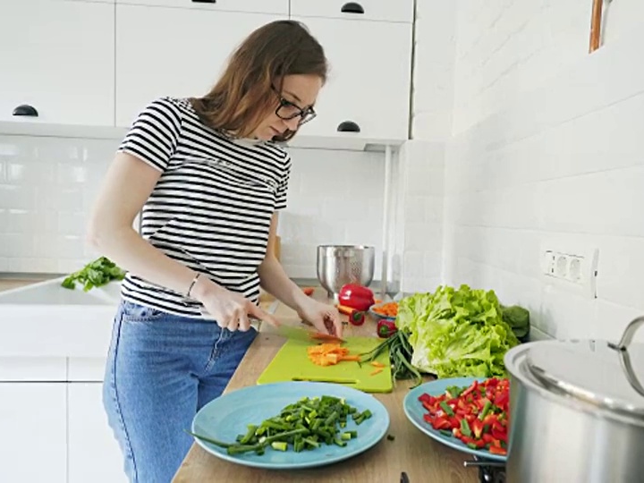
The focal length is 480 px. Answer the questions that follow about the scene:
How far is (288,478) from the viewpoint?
58 cm

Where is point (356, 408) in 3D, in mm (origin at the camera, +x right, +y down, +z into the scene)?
(52, 248, 718)

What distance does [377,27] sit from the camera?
174 cm

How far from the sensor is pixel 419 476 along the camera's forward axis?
58cm

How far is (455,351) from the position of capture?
90 centimetres

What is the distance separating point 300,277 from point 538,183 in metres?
1.28

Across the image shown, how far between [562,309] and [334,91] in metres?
1.16

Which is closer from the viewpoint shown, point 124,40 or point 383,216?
point 124,40

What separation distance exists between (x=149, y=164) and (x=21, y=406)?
105 centimetres

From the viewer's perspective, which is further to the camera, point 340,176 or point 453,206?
point 340,176

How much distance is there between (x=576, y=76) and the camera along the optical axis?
34.2 inches

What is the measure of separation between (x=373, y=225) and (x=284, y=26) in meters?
1.18

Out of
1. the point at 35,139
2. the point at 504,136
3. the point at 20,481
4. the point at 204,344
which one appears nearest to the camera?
the point at 204,344

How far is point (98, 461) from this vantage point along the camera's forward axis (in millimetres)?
1549

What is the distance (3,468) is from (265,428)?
136 centimetres

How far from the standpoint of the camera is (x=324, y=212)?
2.11 metres

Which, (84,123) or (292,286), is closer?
(292,286)

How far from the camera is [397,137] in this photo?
1788 mm

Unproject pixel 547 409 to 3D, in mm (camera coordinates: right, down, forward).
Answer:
(176, 131, 364)

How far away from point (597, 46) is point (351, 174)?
1310mm

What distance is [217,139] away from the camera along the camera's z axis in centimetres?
104

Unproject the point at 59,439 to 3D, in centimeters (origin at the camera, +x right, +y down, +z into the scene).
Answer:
(-79, 60, 154)

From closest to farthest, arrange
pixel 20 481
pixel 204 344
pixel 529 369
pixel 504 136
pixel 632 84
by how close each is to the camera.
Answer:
1. pixel 529 369
2. pixel 632 84
3. pixel 204 344
4. pixel 504 136
5. pixel 20 481
